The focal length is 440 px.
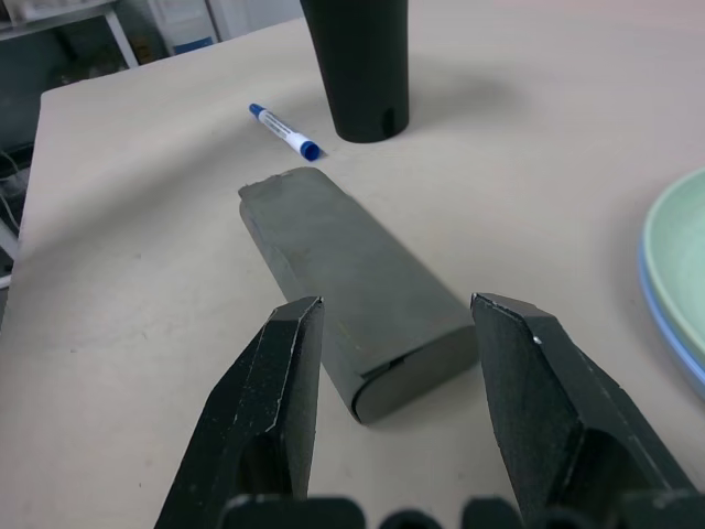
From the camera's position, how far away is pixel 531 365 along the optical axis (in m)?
0.073

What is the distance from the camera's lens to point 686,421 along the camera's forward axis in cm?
14.2

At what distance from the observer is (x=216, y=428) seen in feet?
0.206

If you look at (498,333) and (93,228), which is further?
(93,228)

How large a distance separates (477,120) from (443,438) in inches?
9.57

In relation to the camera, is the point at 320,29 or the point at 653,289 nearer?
the point at 653,289

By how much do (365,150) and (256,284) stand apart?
0.138 m

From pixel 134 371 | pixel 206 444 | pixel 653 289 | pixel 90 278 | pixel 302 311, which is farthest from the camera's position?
pixel 90 278

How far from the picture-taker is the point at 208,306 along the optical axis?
22.5cm

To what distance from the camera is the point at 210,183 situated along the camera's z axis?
318 mm

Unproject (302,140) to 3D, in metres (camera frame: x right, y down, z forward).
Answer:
(-0.032, -0.090, 0.316)

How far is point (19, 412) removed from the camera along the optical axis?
0.641 feet

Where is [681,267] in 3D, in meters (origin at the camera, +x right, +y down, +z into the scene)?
(0.137, 0.001, 0.176)

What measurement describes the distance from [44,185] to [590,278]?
1.365 feet

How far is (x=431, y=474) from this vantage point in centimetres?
14.0

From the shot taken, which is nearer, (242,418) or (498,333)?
(242,418)

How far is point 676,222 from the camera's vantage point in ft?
0.602

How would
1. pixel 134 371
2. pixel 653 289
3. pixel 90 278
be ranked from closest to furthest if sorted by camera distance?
pixel 653 289 → pixel 134 371 → pixel 90 278

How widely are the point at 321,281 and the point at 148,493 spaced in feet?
0.331

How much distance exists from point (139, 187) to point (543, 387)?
1.106 feet

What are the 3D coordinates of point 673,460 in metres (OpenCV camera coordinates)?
(0.046, 0.027, 0.060)

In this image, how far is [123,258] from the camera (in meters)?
0.270

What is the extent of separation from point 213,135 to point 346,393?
30.8 cm
